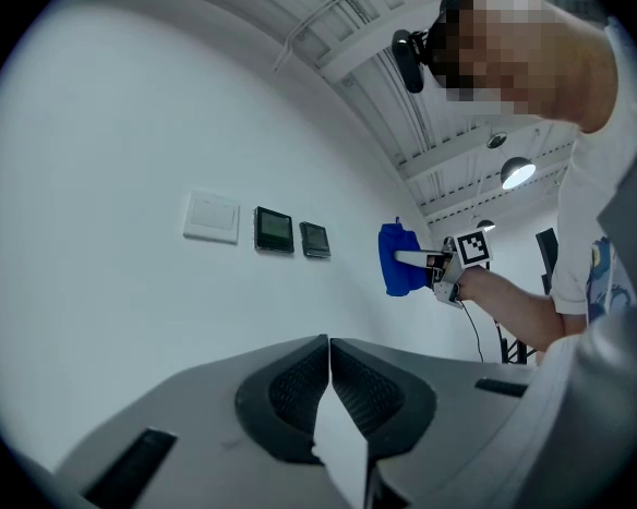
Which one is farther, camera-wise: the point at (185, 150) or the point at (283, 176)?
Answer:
The point at (283, 176).
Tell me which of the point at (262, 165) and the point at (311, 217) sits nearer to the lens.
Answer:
The point at (262, 165).
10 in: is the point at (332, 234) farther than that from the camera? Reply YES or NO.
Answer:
YES.
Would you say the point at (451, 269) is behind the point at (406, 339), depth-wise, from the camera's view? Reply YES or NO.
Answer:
NO.
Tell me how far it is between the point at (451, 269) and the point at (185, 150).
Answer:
20.7 in.
